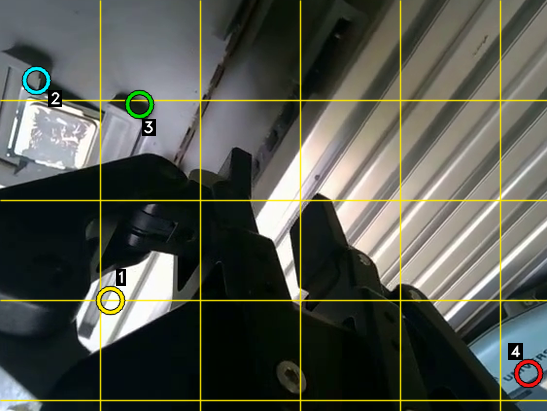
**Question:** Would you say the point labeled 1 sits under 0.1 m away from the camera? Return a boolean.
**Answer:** False

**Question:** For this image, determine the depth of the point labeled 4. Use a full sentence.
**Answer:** In this image, the depth of the point labeled 4 is roughly 0.256 m.

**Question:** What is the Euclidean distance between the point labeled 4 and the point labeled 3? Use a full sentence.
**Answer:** The point labeled 4 and the point labeled 3 are 0.291 m apart.

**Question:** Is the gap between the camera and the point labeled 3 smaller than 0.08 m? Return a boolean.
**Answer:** False

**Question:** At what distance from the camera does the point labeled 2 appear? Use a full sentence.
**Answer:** Along the camera's viewing axis, the point labeled 2 is 0.165 m out.

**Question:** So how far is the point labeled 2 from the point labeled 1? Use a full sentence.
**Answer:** The 3D distance between the point labeled 2 and the point labeled 1 comes to 0.147 m.

